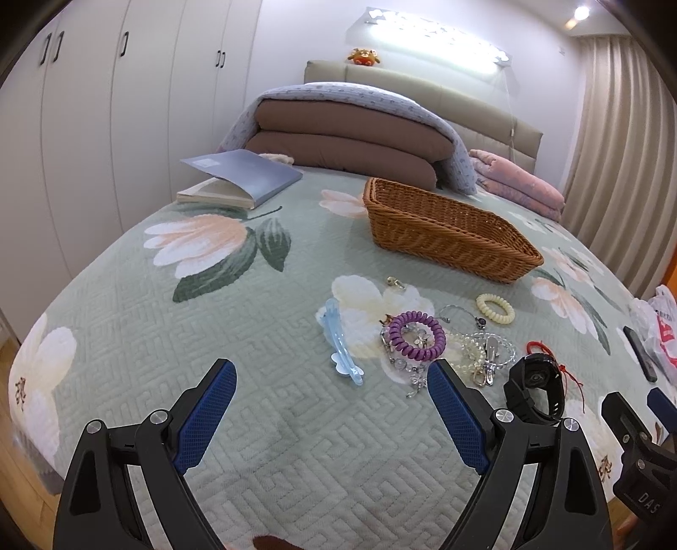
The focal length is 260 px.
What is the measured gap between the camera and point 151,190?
987 millimetres

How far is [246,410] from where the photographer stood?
15.0 centimetres

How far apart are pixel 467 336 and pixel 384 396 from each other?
119mm

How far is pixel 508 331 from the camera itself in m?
0.246

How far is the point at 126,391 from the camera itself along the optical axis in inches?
5.24

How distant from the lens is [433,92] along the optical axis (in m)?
1.299

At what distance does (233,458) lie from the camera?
12.3 cm

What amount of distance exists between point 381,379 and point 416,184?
0.704 metres

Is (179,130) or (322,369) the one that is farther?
(179,130)

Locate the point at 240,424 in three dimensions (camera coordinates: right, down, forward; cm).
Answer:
(-5.8, 8.5, 14.1)

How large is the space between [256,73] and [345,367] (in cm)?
224.5

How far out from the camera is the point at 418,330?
230 millimetres

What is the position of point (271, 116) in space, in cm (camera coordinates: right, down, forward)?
(-18.2, -51.0, 62.9)

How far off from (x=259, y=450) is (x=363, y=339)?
0.398ft

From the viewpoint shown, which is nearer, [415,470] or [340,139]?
[415,470]

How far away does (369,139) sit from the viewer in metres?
0.677

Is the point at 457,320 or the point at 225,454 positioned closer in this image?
the point at 225,454
